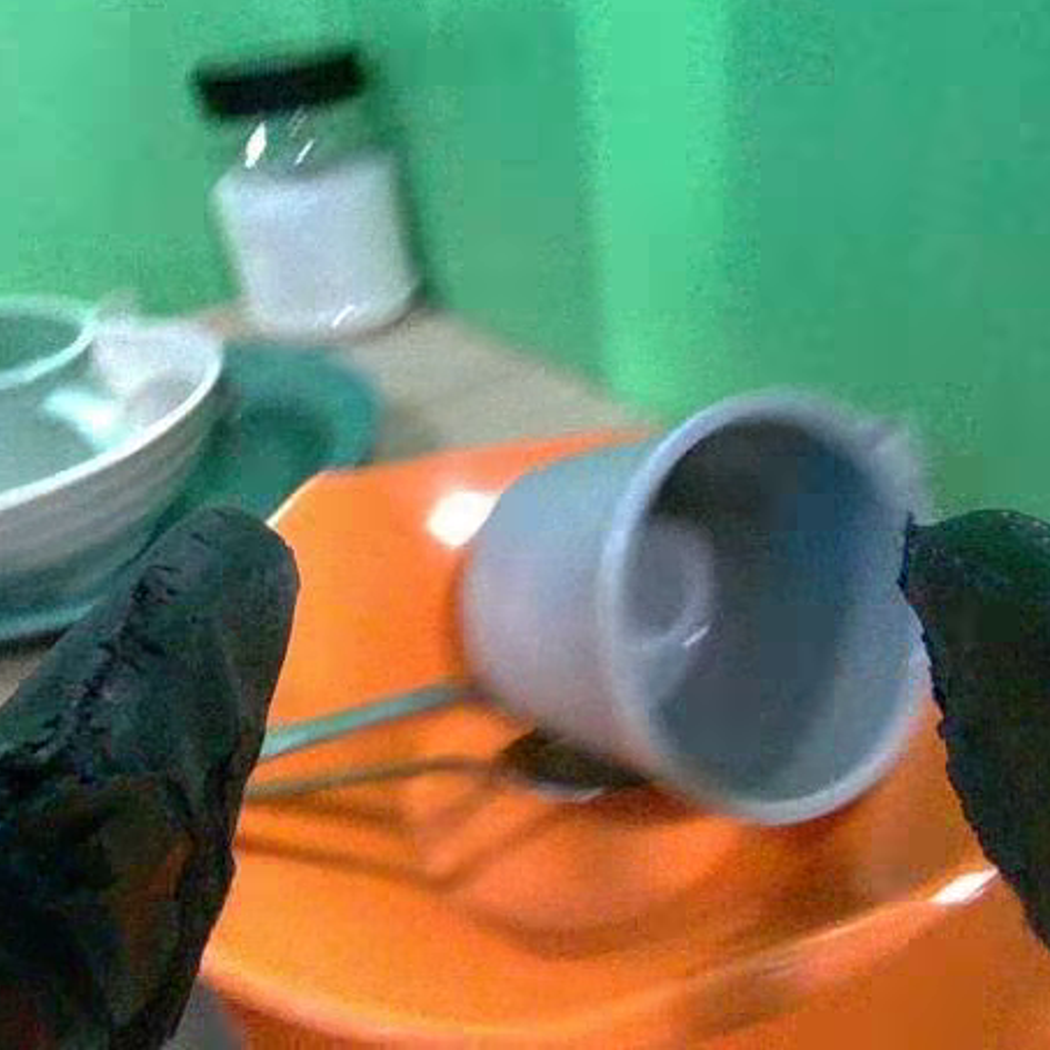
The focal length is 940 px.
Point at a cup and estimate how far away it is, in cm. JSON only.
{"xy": [680, 599], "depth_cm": 24.8}
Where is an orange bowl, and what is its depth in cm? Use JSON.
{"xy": [453, 909], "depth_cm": 21.0}
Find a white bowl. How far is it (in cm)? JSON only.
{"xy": [61, 529], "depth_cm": 30.0}
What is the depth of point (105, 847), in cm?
6.2
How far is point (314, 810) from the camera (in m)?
0.217
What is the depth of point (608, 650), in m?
0.171
